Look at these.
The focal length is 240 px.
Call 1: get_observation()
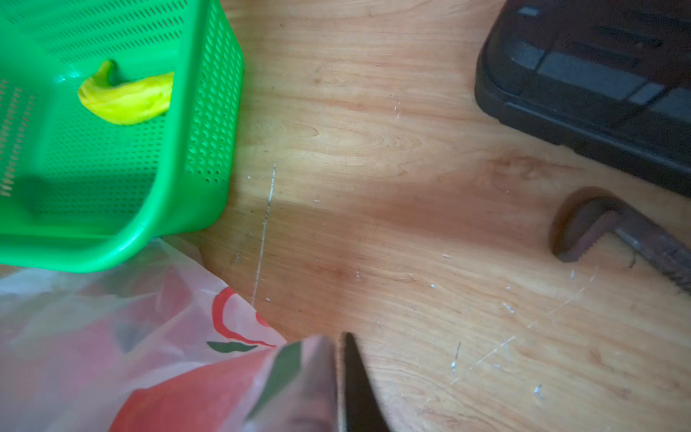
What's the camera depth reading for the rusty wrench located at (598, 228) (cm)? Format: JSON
{"result_cm": 15.6}
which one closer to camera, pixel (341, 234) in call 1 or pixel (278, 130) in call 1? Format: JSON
{"result": "pixel (341, 234) in call 1"}
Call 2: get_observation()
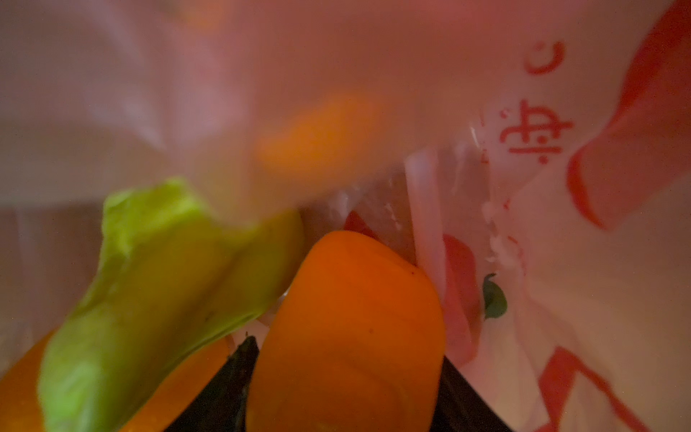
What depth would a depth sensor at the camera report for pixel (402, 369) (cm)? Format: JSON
{"result_cm": 6.7}
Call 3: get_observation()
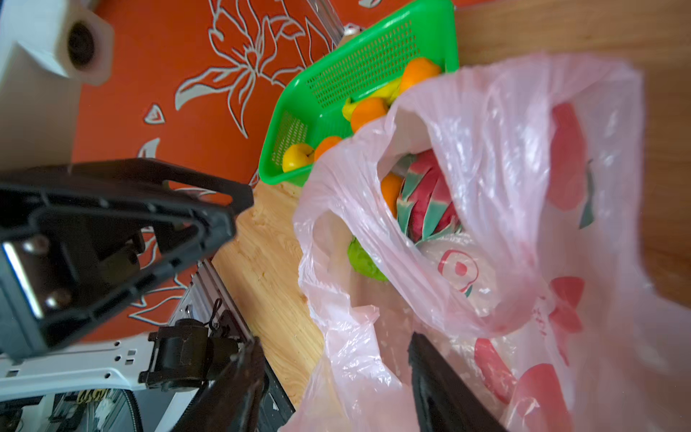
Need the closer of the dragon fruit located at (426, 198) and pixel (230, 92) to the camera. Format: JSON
{"result": "dragon fruit located at (426, 198)"}
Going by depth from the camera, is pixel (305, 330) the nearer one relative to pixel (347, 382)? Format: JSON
{"result": false}
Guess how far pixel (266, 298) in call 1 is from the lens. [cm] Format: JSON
{"result_cm": 21.6}
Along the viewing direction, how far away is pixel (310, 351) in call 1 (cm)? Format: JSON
{"result_cm": 9.0}
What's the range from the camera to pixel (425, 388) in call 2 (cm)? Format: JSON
{"result_cm": 6.7}
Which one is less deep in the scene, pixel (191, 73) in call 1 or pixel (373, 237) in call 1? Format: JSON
{"result": "pixel (191, 73) in call 1"}
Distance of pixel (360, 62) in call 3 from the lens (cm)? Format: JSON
{"result_cm": 48.5}
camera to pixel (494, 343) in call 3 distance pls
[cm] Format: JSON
{"result_cm": 25.0}
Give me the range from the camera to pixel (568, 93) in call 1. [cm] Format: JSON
{"result_cm": 13.6}
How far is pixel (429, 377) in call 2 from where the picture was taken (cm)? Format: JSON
{"result_cm": 6.9}
